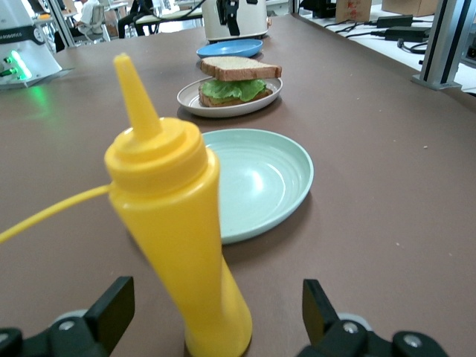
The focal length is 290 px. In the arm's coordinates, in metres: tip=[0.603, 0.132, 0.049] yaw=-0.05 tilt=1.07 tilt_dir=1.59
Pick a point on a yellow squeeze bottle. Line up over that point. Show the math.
Yellow squeeze bottle: pixel (162, 169)
Spot straight below the gripper: (220, 284)
Gap right in the image ≈ -0.003 m
Gap up in the image ≈ -0.019 m (as if seen from straight overhead; perspective puts the point's pixel above the landing spot)
Image right, in the arm's axes = (cos(yaw), sin(yaw)) = (cos(-0.05), sin(-0.05)) = (0.999, -0.050)
Image up, in the arm's axes = (-sin(yaw), cos(yaw)) = (0.050, 0.999)
Move = gap right × image right + gap up × image up = -0.003 × (0.999, -0.050) + (-0.019) × (0.050, 0.999) = (-0.004, -0.019) m
New position = tip + move = (0.603, 0.132) + (-0.004, -0.019) = (0.599, 0.113) m
Length of the move = √((-0.004)² + (-0.019)²) = 0.019 m
Already lined up (within 0.02 m)? 0.019 < 0.02, so yes
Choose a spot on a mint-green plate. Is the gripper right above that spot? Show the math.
Mint-green plate: pixel (266, 174)
Spot straight below the gripper: (220, 284)
Gap right in the image ≈ 0.038 m
Gap up in the image ≈ 0.175 m
Image right, in the arm's axes = (cos(yaw), sin(yaw)) = (cos(-0.05), sin(-0.05)) = (0.999, -0.050)
Image up, in the arm's axes = (-sin(yaw), cos(yaw)) = (0.050, 0.999)
Move = gap right × image right + gap up × image up = 0.038 × (0.999, -0.050) + 0.175 × (0.050, 0.999) = (0.047, 0.173) m
New position = tip + move = (0.603, 0.132) + (0.047, 0.173) = (0.650, 0.305) m
Length of the move = √(0.047² + 0.173²) = 0.179 m
Lined up (within 0.02 m)? 0.179 ≥ 0.02, so no
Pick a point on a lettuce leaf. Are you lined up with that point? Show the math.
Lettuce leaf: pixel (243, 89)
Spot straight below the gripper: (220, 284)
Gap right in the image ≈ 0.021 m
Gap up in the image ≈ 0.392 m
Image right, in the arm's axes = (cos(yaw), sin(yaw)) = (cos(-0.05), sin(-0.05)) = (0.999, -0.050)
Image up, in the arm's axes = (-sin(yaw), cos(yaw)) = (0.050, 0.999)
Move = gap right × image right + gap up × image up = 0.021 × (0.999, -0.050) + 0.392 × (0.050, 0.999) = (0.041, 0.391) m
New position = tip + move = (0.603, 0.132) + (0.041, 0.391) = (0.644, 0.523) m
Length of the move = √(0.041² + 0.391²) = 0.393 m
Lined up (within 0.02 m)? 0.393 ≥ 0.02, so no
